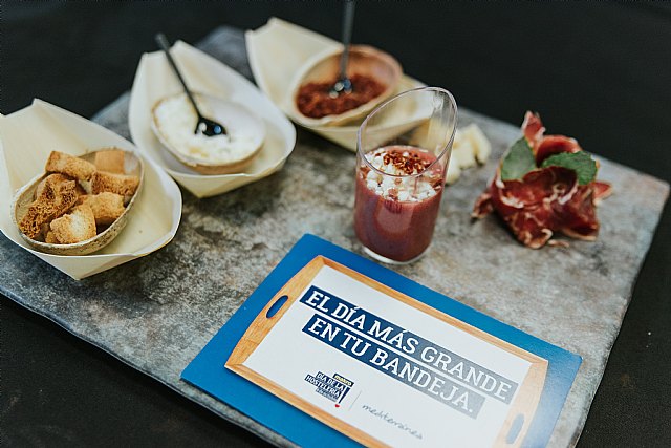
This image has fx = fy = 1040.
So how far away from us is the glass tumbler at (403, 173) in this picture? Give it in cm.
About 54cm.
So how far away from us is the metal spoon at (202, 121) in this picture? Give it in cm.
About 62cm.
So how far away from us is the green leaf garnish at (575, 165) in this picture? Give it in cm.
About 58cm.
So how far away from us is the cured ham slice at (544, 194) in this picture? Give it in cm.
About 59cm.
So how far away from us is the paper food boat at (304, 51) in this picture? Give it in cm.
About 70cm.
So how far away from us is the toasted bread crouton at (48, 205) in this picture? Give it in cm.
About 55cm.
